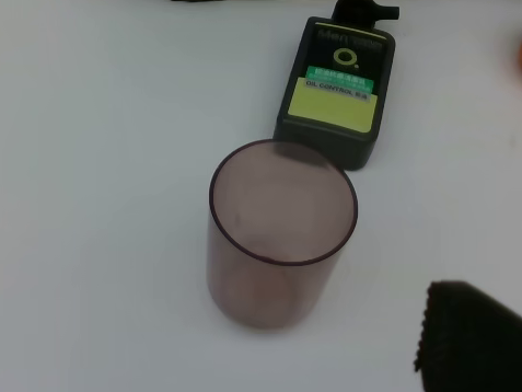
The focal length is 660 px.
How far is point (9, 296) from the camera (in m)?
0.387
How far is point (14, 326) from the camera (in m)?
0.377
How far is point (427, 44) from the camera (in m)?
0.514
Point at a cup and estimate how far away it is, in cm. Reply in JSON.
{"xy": [283, 204], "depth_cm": 36.1}
